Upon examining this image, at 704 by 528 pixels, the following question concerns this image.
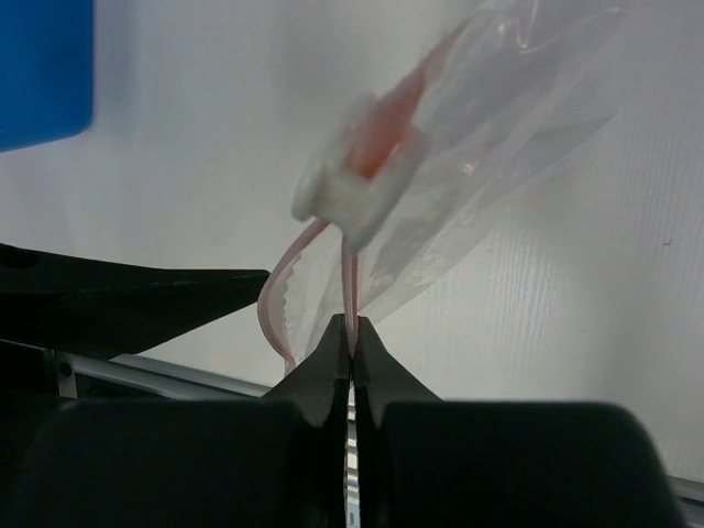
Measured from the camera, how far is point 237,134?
0.387 meters

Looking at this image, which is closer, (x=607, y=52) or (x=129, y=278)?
(x=129, y=278)

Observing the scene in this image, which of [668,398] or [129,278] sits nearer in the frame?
[129,278]

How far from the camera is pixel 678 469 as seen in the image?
33.8cm

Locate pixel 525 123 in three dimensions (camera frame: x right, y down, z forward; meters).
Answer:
(0.118, -0.101, 0.300)

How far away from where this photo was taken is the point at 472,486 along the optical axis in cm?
3.0

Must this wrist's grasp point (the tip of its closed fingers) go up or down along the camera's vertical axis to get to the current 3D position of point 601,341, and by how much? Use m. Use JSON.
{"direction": "down", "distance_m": 0.037}

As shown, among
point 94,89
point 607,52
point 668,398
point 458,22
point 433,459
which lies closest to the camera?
point 433,459

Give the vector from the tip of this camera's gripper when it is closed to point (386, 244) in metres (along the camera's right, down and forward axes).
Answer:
(0.027, -0.039, 0.212)

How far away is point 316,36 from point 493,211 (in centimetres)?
19.4

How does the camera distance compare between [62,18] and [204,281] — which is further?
[62,18]

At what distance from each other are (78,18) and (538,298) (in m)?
0.472

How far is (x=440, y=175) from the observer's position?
331mm

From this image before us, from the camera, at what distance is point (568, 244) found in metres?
0.315

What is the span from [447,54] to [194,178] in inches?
10.18

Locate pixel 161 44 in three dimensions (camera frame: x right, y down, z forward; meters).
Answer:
(-0.177, -0.204, 0.387)

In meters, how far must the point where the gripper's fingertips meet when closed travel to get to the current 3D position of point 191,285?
0.055

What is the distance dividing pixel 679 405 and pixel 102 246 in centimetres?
58.1

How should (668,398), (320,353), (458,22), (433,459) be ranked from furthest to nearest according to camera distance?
(668,398) → (458,22) → (320,353) → (433,459)

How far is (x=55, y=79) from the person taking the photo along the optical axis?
385 mm

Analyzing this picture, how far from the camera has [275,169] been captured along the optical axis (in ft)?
1.258

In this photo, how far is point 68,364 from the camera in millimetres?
160

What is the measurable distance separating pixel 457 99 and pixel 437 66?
0.028m

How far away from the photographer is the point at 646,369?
0.322 metres

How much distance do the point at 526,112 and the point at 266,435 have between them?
0.317m

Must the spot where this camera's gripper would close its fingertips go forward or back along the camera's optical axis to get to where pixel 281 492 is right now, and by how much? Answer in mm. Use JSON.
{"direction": "back", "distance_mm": 115}

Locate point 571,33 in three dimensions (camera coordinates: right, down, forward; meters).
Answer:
(0.139, -0.152, 0.275)
